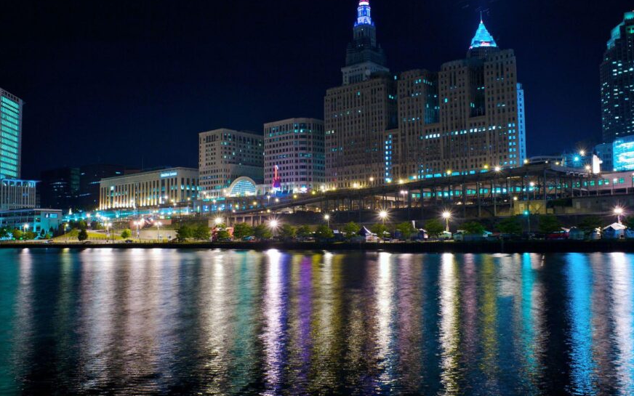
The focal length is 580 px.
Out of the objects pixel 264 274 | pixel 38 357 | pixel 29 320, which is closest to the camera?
pixel 38 357

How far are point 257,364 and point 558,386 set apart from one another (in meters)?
11.7

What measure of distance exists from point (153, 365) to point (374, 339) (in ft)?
36.1

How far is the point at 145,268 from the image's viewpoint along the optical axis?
7915 centimetres

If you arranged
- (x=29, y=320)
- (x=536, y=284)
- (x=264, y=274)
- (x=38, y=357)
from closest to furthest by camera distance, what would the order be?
1. (x=38, y=357)
2. (x=29, y=320)
3. (x=536, y=284)
4. (x=264, y=274)

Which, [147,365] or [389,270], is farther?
[389,270]

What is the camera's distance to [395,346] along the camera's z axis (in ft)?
90.2

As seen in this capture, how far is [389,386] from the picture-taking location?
2117cm

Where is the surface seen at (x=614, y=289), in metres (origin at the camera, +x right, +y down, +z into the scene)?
(23.92, 7.37, 47.29)

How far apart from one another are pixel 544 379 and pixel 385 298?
2264cm

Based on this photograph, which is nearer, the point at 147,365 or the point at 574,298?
the point at 147,365

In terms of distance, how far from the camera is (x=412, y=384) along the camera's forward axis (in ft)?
70.2

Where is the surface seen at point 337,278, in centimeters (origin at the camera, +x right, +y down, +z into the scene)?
(211, 829, 5955)

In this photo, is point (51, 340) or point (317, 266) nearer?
point (51, 340)

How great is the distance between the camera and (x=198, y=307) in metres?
41.2

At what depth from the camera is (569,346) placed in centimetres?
2766

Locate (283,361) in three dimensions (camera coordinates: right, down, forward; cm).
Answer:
(-145, 700, 2482)

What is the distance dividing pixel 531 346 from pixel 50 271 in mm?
67536

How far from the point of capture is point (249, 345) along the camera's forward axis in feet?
92.5

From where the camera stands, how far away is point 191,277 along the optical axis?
63573 millimetres

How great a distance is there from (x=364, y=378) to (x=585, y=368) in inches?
356

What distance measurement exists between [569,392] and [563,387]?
0.58 meters

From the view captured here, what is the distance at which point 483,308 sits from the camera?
3866 cm
